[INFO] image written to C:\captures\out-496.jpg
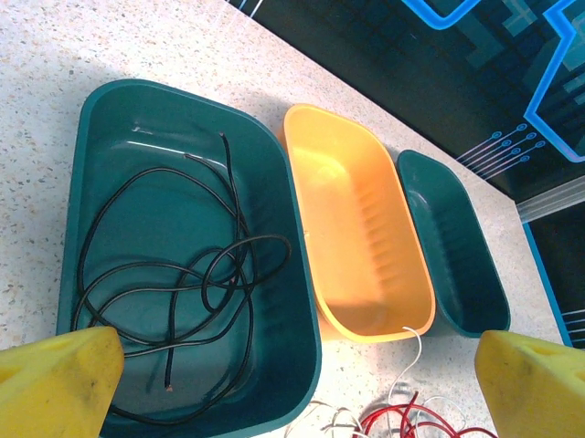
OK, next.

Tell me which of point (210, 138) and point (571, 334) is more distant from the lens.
Point (571, 334) sits farther back.
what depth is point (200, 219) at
I'd say 0.312 m.
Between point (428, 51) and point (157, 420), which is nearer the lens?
point (157, 420)
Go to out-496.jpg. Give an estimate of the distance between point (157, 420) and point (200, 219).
Around 0.156 m, point to point.
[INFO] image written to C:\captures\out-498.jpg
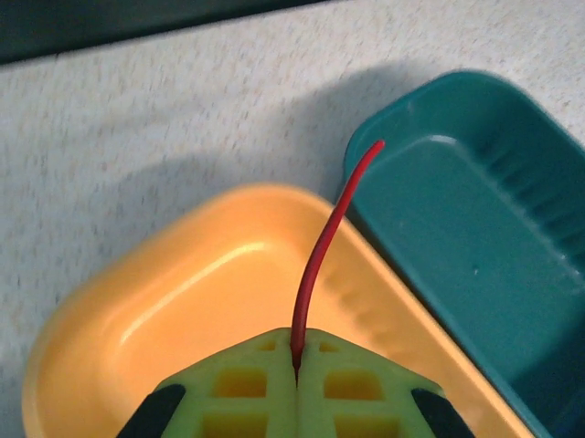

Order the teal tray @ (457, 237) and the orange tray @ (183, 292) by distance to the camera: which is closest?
Should be the orange tray.
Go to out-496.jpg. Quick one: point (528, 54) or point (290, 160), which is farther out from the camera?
Probably point (528, 54).
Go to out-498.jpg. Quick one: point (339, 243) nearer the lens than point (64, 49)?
yes
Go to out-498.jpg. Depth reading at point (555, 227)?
Estimated at 0.271 m.
